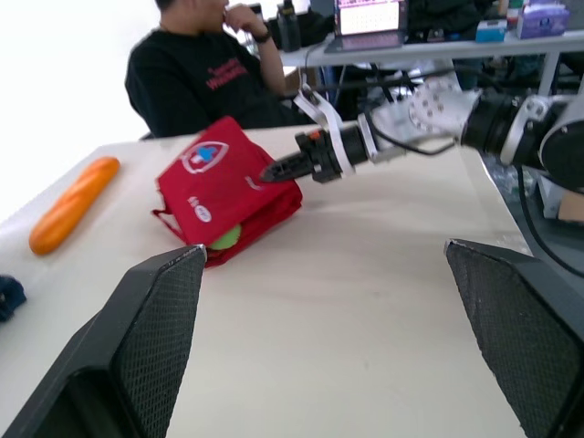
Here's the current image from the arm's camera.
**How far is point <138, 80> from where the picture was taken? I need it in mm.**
About 835 millimetres.

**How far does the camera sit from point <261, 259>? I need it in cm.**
About 41.1 centimetres.

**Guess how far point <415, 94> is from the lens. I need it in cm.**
About 36.1 centimetres.

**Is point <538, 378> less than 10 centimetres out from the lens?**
Yep.

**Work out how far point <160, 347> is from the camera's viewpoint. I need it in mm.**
About 70 millimetres.

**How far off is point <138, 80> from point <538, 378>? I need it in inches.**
About 37.2 inches.

